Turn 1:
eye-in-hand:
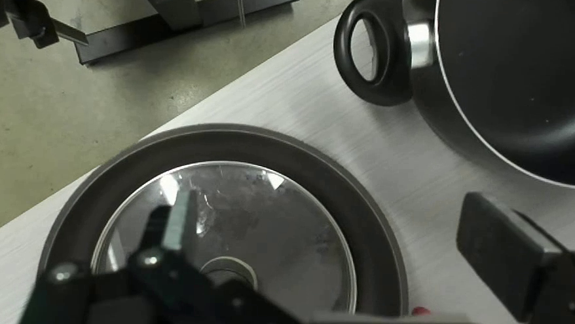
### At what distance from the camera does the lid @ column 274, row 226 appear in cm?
46.5cm

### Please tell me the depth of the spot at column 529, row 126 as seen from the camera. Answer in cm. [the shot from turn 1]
46.9cm

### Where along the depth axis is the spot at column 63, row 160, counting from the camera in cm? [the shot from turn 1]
144.5cm

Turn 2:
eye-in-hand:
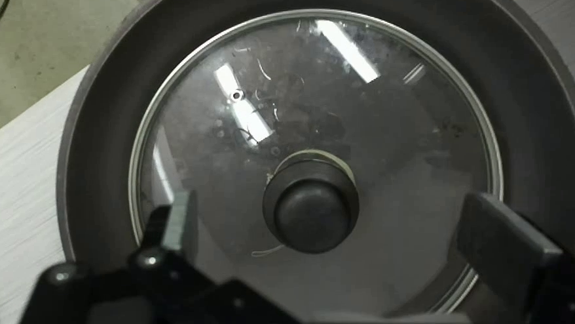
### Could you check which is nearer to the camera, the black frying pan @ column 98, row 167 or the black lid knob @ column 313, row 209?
the black lid knob

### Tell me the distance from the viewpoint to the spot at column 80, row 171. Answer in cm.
30.5cm

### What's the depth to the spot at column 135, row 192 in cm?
34.9cm

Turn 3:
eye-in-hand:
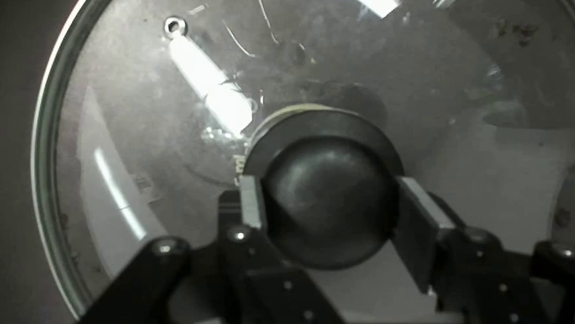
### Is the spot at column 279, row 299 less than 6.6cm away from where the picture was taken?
nope

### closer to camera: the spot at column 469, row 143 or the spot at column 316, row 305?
the spot at column 316, row 305

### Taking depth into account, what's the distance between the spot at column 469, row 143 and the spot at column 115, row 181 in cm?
16.3cm

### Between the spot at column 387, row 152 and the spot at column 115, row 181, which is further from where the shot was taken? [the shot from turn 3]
the spot at column 115, row 181

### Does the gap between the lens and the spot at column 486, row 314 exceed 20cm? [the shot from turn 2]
yep

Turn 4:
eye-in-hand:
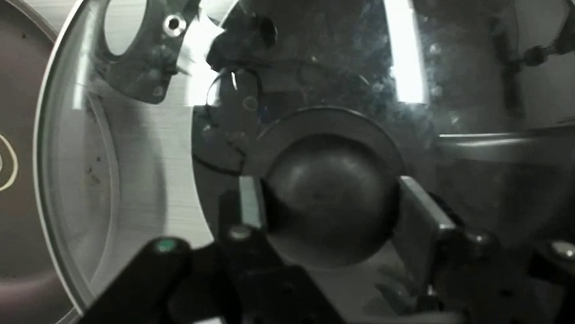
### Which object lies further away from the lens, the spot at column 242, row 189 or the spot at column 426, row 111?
the spot at column 426, row 111

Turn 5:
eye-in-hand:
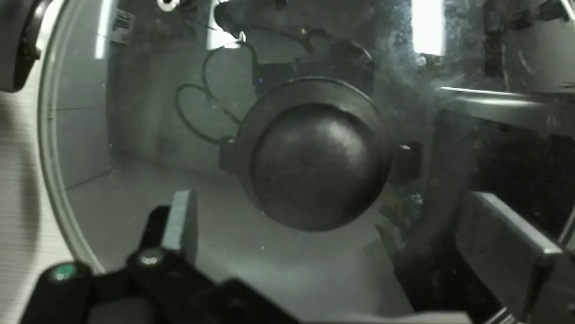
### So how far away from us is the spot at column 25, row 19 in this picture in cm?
21.3cm

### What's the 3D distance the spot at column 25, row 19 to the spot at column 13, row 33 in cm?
0.9cm

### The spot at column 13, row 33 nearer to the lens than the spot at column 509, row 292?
nope

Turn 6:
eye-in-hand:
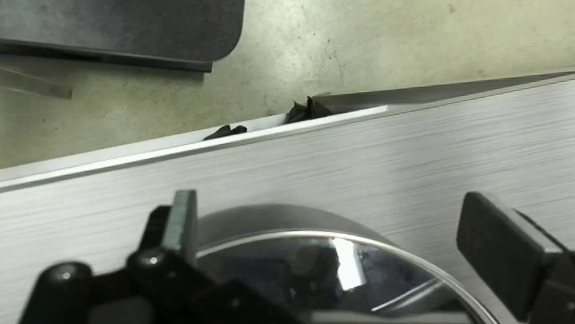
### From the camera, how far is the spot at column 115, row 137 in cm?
131.9cm

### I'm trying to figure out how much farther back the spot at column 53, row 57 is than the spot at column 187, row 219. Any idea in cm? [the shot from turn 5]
7.2cm

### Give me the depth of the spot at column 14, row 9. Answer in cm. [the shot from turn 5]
21.1cm

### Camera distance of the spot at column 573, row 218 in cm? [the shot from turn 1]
49.2cm

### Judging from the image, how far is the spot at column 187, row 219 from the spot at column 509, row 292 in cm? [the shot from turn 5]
9.2cm

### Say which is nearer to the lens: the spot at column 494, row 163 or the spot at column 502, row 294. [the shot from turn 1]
the spot at column 502, row 294

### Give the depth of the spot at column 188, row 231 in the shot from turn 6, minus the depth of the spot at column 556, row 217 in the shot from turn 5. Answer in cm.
-8.6cm

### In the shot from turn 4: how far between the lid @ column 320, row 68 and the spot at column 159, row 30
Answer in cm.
7.8cm

